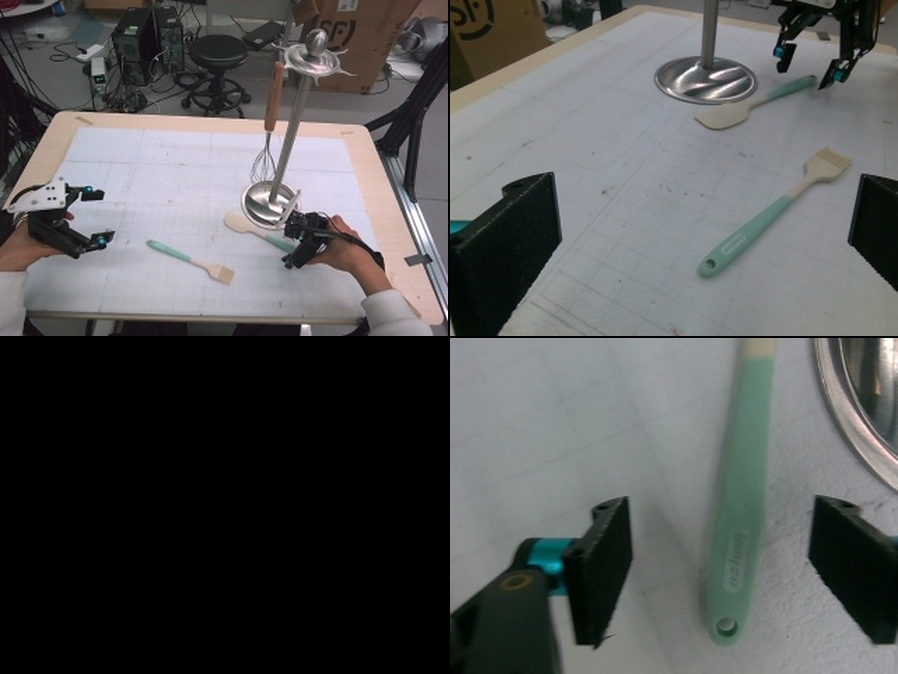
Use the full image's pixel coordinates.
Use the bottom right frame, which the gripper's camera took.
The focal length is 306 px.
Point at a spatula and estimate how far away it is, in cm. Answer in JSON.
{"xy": [739, 499], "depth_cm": 11.5}
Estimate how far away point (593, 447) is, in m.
0.114
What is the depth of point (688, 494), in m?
0.116
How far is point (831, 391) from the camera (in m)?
0.110
